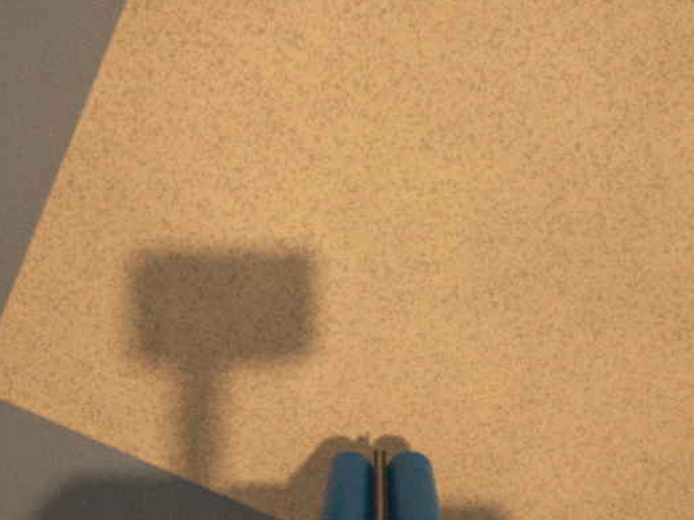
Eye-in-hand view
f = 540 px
(1) Measured only along the gripper's pointing direction, how far away from the fingertips is the box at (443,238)? Report lengths in cm.
Solution: approx. 1.8 centimetres
(2) How far past the fingertips, in the pointing direction, is the spot at (576,124)? Report lengths in cm.
Solution: approx. 1.9 centimetres
(3) What side-to-side motion aligns the claw with the box? Report lengths in cm.
Solution: right: 1.8 centimetres
(4) What two moves in the plane perpendicular to the gripper's axis would put the TCP in line with the spot at (576,124)? Report lengths in cm.
Solution: right: 5.4 centimetres, then up: 9.3 centimetres
(5) The spot at (447,63) — how much sideways and how much up or down to line up? Report lengths in cm.
Solution: right: 1.8 centimetres, then up: 10.9 centimetres
(6) Going 3 centimetres along the direction the fingers point: short of the spot at (447,63) still?
Solution: no
(7) In the picture from the camera on the wrist, what's the up/down difference between the box and the gripper's direction line? Report lengths in cm.
Solution: up: 6.1 centimetres
